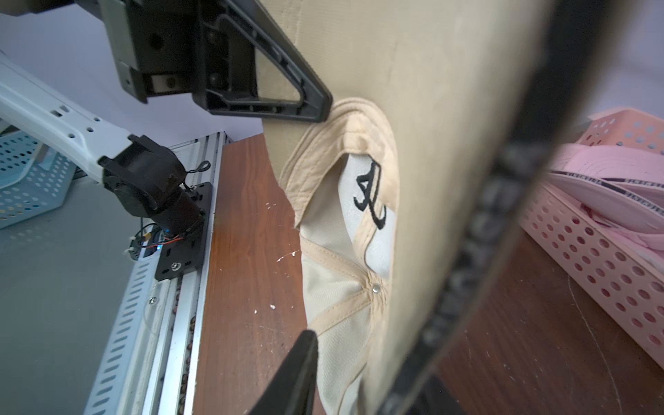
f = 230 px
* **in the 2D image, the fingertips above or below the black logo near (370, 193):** below
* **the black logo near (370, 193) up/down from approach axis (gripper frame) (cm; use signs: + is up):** +3.6
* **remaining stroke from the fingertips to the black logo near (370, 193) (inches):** 2.4
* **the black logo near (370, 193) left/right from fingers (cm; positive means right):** +1.5
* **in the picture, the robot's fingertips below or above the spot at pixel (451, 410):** above
